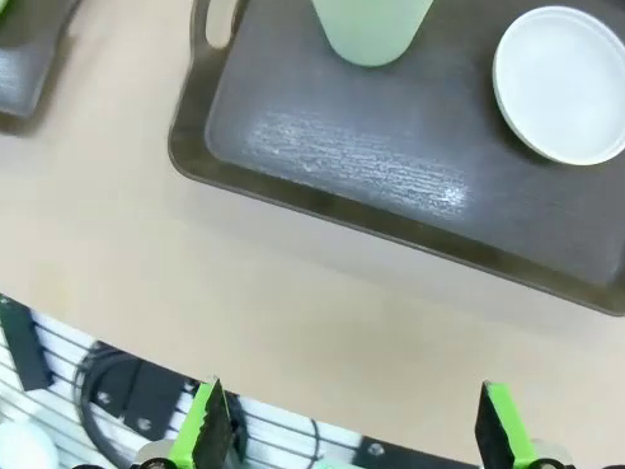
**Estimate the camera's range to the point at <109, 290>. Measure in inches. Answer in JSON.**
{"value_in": 14.7}

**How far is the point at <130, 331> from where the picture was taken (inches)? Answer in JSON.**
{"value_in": 14.7}

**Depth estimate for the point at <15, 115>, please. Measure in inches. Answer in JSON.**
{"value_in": 14.5}

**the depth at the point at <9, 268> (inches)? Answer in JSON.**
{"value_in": 15.2}

